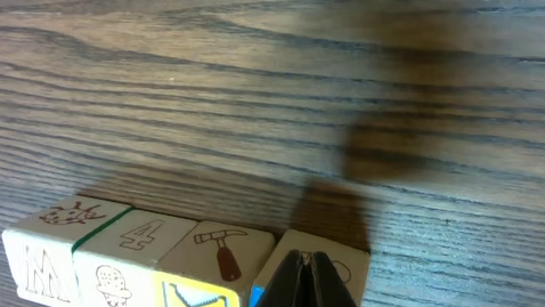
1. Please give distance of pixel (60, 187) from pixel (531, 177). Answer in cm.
17.4 cm.
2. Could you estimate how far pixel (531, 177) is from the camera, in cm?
9.5 cm.
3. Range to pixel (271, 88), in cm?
11.4 cm.
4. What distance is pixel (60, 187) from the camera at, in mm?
164 mm.
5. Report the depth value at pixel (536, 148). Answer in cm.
9.2 cm.
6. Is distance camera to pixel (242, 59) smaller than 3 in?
No.
